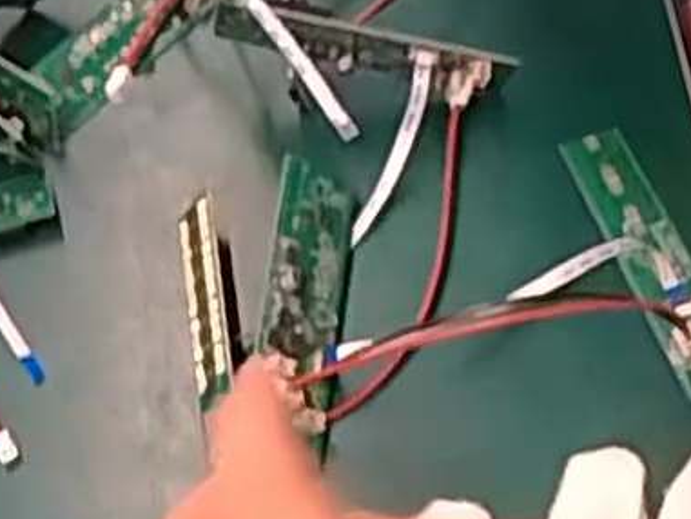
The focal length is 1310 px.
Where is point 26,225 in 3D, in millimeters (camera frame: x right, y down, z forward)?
(-88, -9, 362)

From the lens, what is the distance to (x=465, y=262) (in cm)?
36.7

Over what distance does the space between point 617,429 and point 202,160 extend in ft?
0.45

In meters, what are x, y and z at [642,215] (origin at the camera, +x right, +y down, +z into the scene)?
(0.078, -0.012, 0.350)

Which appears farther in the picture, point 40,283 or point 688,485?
point 40,283

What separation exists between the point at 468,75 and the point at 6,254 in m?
0.14

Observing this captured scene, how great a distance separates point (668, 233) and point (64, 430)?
16.6 cm

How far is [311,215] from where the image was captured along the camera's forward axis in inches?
13.76

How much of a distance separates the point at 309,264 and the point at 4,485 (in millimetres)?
97

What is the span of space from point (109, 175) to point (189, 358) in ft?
0.22

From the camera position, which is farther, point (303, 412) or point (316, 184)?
point (316, 184)

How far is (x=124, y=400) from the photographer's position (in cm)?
34.1

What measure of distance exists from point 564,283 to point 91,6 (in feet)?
0.57

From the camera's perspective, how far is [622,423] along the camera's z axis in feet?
1.08

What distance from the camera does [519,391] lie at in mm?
338

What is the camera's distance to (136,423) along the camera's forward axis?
0.34 metres

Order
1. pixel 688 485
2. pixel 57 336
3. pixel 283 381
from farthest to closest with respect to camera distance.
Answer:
1. pixel 57 336
2. pixel 283 381
3. pixel 688 485

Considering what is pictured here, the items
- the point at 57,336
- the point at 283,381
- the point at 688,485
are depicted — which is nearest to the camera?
the point at 688,485

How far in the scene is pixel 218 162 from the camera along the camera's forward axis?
375 millimetres

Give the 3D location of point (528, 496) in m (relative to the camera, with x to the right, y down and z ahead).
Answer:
(0.045, 0.059, 0.324)

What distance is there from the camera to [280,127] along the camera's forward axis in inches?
15.40

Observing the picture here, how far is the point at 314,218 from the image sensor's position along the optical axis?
1.146 ft
